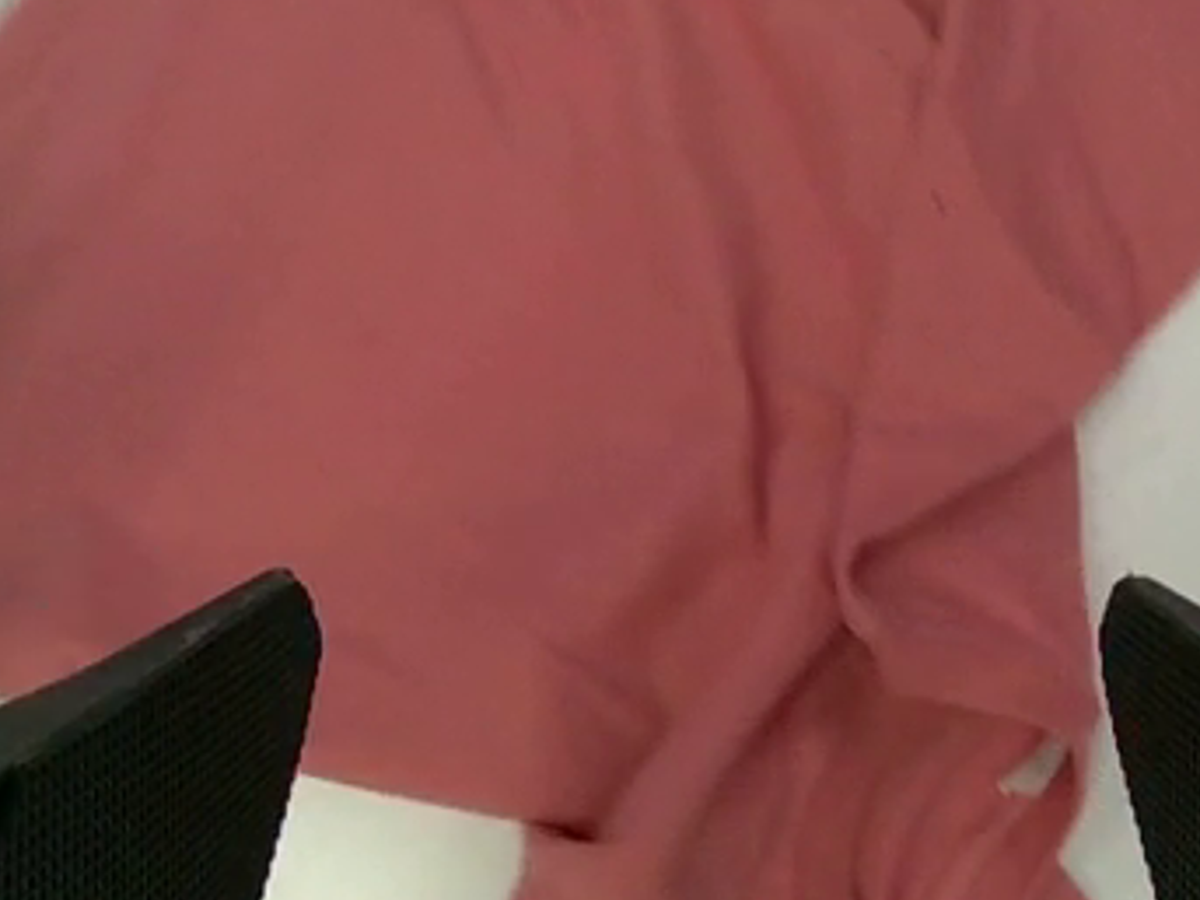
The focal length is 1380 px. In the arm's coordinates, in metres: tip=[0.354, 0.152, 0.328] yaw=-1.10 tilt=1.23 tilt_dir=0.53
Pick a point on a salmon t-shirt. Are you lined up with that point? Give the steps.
Salmon t-shirt: pixel (523, 229)
Going straight down, the gripper lands at: (867, 826)
Gap right in the picture: about -0.122 m
Gap up in the picture: about 0.217 m
Picture right, in the arm's axes = (cos(yaw), sin(yaw)) = (cos(-1.10), sin(-1.10)) = (0.454, -0.891)
Picture up, in the arm's axes = (-sin(yaw), cos(yaw)) = (0.891, 0.454)
Move = gap right * picture right + gap up * picture up = -0.122 * (0.454, -0.891) + 0.217 * (0.891, 0.454) = (0.138, 0.207) m
Goal = tip + move = (0.354, 0.152) + (0.138, 0.207) = (0.492, 0.359) m
Length of the move = sqrt(0.138^2 + 0.207^2) = 0.249 m
Lined up (within 0.02 m)? 0.249 >= 0.02, so no
